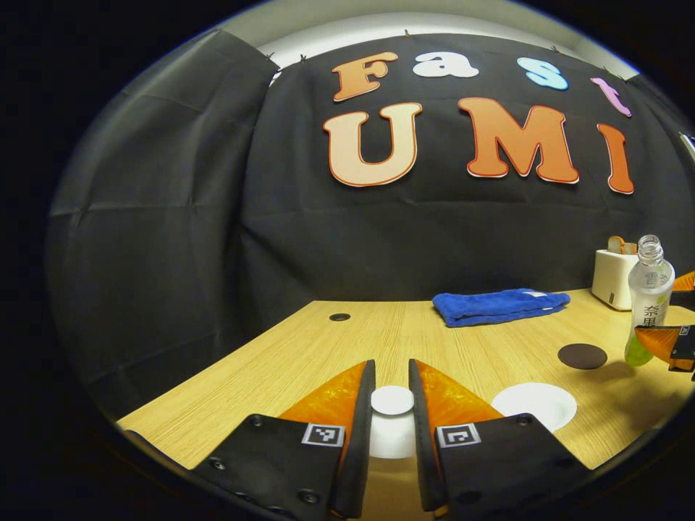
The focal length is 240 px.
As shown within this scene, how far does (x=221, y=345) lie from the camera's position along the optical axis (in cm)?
59.9

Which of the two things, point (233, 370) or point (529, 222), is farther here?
point (529, 222)

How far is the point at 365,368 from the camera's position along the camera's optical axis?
0.420 ft

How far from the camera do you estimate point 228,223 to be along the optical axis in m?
0.674

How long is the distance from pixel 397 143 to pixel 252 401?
2.485ft

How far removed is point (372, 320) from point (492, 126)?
0.728 meters

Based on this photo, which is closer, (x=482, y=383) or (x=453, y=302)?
(x=482, y=383)

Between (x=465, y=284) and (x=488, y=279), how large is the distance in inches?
2.85

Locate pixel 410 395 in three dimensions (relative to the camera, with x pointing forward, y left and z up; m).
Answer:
(0.097, -0.029, -0.079)

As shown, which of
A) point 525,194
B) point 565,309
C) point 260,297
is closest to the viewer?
point 565,309

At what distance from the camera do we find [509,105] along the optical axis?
0.425 metres

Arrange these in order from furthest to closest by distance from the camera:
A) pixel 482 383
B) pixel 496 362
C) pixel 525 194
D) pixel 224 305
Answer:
1. pixel 224 305
2. pixel 525 194
3. pixel 496 362
4. pixel 482 383

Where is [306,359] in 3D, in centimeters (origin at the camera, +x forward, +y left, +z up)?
(39.5, 8.4, -20.7)

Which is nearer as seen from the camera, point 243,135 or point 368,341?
point 368,341

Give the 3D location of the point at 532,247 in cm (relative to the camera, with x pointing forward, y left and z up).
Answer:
(52.3, -54.1, 4.6)

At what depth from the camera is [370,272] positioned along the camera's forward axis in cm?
70.7

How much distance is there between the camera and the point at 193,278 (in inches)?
21.45

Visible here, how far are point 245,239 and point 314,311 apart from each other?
37.8 centimetres

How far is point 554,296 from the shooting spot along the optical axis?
1.406ft

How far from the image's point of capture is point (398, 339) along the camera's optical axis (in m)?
0.462

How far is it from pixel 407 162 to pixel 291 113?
510 mm

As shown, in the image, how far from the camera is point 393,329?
512 millimetres

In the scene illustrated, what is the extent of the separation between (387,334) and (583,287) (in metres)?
0.699
